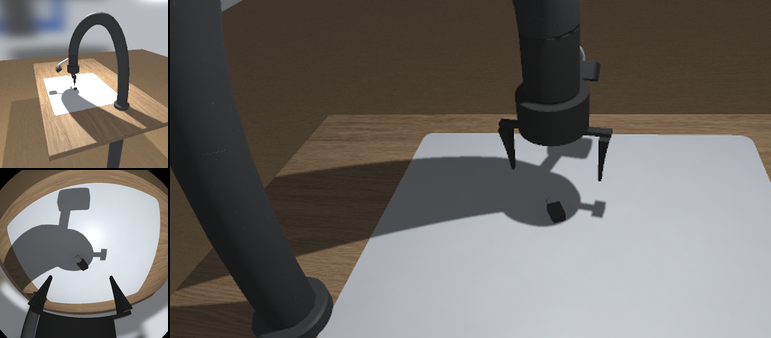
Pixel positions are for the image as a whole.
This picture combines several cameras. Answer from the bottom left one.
Give me the depth of the plug at (81,263). (in millimetres)
160
Work out how far the spot at pixel (102,239) is from the camera's viewpoint. (in millimetres)
146
what depth is the spot at pixel (127,227) at
(in millimetres)
130
How far does the spot at pixel (65,275) lie from the point of view of this shot? (in millimetres)
196
depth from camera for the spot at pixel (16,260)
(in millimetres)
181
Checking: how far is the spot at pixel (46,274) from my camera right now? (in millimetres)
199
Which sits closer to the camera, the spot at pixel (28,272) or the spot at pixel (67,196), in this frame?
spot at pixel (67,196)
